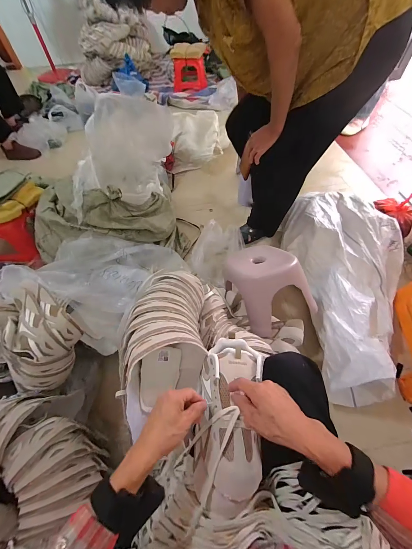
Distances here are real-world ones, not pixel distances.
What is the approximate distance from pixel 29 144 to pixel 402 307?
265.4 cm

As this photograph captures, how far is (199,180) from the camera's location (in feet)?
4.963

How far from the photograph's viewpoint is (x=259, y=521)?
0.343 m

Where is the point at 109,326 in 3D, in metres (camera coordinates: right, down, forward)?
(-0.348, 0.190, 0.854)

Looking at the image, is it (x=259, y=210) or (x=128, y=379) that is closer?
(x=128, y=379)

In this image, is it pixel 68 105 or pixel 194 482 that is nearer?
pixel 194 482

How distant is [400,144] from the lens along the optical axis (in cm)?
176.9

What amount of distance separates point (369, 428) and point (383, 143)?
201.6 cm

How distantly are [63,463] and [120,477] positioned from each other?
38.0cm

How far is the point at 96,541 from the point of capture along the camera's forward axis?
0.853 feet

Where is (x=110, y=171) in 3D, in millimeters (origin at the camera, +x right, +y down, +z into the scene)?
(-360, -387, 885)

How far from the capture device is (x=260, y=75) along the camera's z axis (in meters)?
0.635

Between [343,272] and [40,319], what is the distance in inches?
39.34

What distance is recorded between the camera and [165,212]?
3.426 ft

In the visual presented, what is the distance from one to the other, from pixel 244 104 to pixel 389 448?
3.934 ft

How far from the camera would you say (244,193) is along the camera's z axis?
126.3 centimetres

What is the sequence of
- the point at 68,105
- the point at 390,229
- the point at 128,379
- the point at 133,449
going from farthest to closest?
the point at 68,105, the point at 390,229, the point at 128,379, the point at 133,449

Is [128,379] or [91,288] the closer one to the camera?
[128,379]

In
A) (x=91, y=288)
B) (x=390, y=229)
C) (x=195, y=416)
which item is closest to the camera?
(x=195, y=416)

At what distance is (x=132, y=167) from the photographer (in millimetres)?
957

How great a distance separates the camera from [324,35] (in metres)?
0.511

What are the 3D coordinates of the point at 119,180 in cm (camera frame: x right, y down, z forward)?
(-34.4, -37.1, 93.5)

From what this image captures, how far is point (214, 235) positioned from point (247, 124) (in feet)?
1.473
